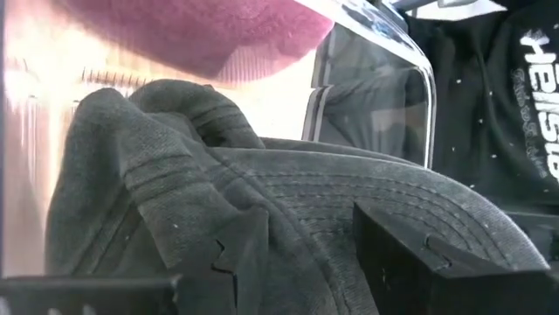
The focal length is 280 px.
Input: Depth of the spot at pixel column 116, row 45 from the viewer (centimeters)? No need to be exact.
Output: roughly 14 cm
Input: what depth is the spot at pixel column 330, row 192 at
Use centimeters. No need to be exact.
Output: roughly 12 cm
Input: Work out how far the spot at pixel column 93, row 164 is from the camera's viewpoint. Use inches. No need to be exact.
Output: roughly 4 in
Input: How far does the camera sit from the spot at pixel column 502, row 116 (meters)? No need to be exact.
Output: roughly 0.58 m
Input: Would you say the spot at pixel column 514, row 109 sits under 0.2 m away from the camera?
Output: no
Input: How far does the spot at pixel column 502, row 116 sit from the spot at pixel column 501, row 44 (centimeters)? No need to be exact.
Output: roughly 16 cm
